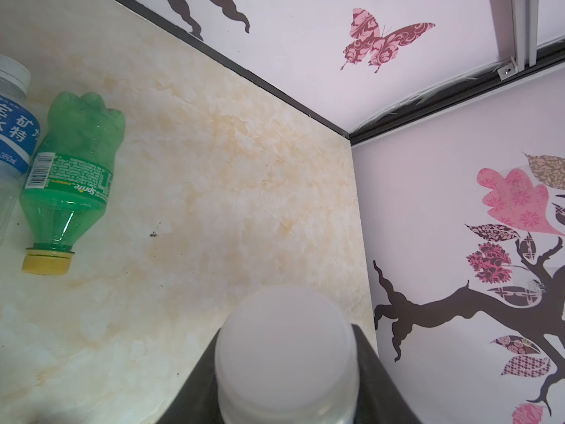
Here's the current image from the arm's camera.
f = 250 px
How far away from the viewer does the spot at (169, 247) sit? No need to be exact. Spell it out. thirty-three centimetres
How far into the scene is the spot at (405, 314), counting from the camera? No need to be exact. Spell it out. seventy centimetres
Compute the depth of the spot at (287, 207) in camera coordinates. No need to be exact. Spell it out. fifty-one centimetres
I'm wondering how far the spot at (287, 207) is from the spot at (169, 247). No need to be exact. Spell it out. twenty-five centimetres
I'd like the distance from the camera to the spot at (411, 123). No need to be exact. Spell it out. seventy-one centimetres
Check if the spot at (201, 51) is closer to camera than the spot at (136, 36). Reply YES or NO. NO
